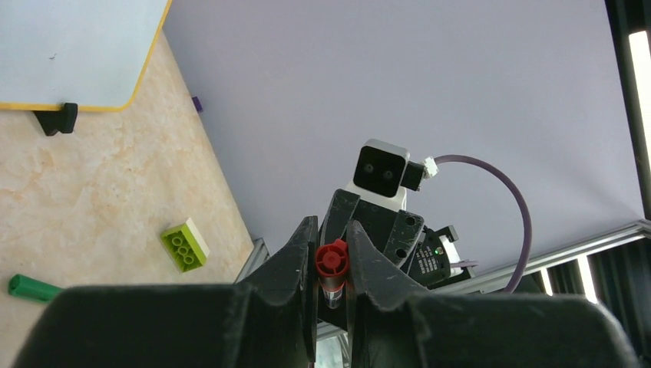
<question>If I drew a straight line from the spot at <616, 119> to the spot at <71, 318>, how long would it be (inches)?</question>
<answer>The Euclidean distance from the spot at <616, 119> to the spot at <71, 318> measures 41.7 in.</answer>
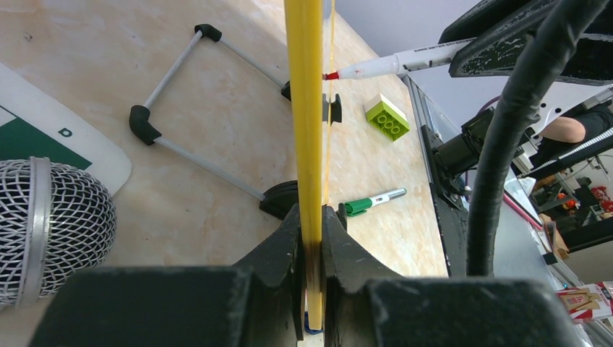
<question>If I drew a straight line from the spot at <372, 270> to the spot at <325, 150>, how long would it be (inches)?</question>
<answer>The Euclidean distance from the spot at <372, 270> to the spot at <325, 150> measures 10.0 in.</answer>
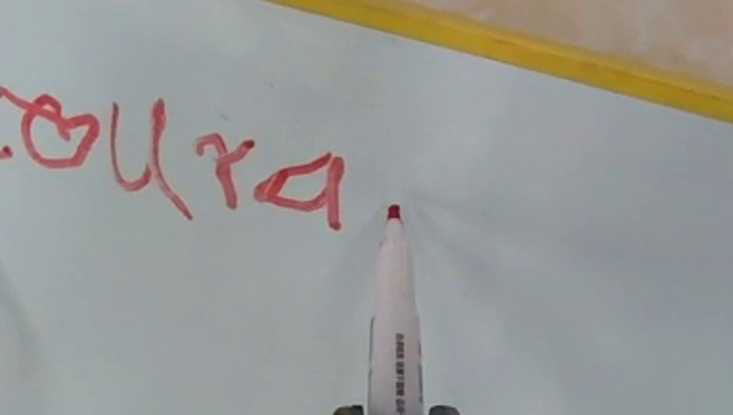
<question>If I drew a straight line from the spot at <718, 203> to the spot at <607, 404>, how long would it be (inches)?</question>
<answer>The Euclidean distance from the spot at <718, 203> to the spot at <607, 404> measures 2.6 in.</answer>
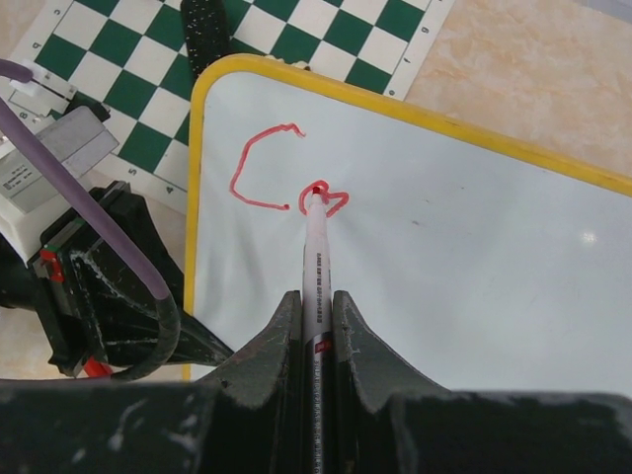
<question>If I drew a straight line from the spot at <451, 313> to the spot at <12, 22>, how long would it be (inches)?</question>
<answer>The Euclidean distance from the spot at <451, 313> to the spot at <12, 22> measures 18.2 in.</answer>
